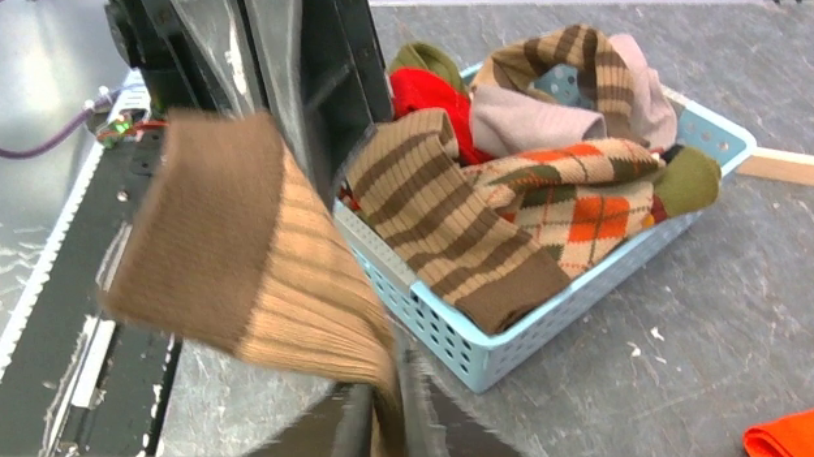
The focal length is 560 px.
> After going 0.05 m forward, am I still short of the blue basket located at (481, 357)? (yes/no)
yes
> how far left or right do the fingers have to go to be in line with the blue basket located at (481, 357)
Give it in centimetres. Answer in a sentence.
The TCP must translate sideways to align with the blue basket located at (481, 357), by 5.2 cm right.
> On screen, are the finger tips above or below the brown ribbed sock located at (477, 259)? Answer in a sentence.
In the photo, the finger tips are below the brown ribbed sock located at (477, 259).
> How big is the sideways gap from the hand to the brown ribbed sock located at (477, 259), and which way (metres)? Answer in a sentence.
Taken left-right from the claw, the brown ribbed sock located at (477, 259) is located 0.051 m right.
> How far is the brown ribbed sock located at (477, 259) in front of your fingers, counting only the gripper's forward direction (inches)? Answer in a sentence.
Along the gripper's pointing direction, the brown ribbed sock located at (477, 259) lies ahead of the fingertips by 6.1 in.
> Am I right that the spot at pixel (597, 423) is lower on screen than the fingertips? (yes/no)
Yes.
